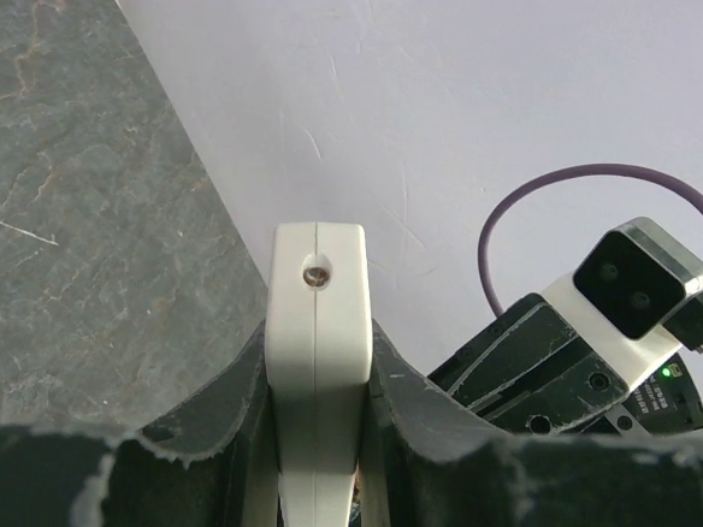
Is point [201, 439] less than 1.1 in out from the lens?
No.
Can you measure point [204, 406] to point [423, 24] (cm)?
Approximately 74.1 cm.
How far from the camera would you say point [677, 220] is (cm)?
Approximately 73.3 cm.
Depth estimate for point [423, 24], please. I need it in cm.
Approximately 72.3 cm.
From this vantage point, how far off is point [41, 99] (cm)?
Approximately 53.6 cm.
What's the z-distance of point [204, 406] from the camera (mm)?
Approximately 84 mm.
